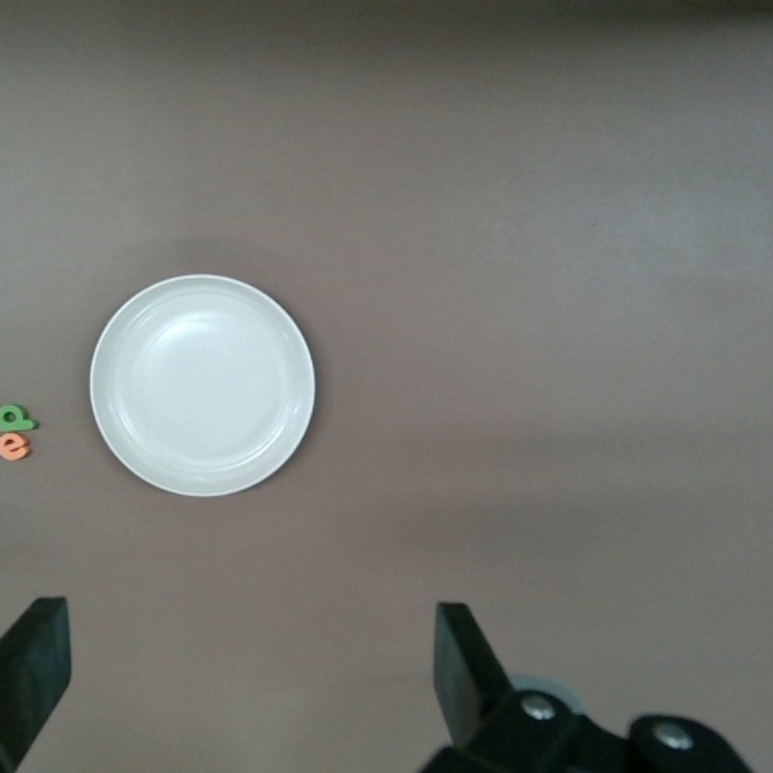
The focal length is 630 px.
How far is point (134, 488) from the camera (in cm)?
59.1
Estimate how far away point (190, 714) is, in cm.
62.3
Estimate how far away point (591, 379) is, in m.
0.59
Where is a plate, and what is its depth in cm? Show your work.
Position in the image: (203, 382)
Endpoints: (90, 385), (314, 385)
Size in pixels = 314 - 90 = 224 px
Real size ≈ 20.0 cm
Depth = focal length · real size / size in pixels = 630 · 20.0 / 224 = 56.2 cm
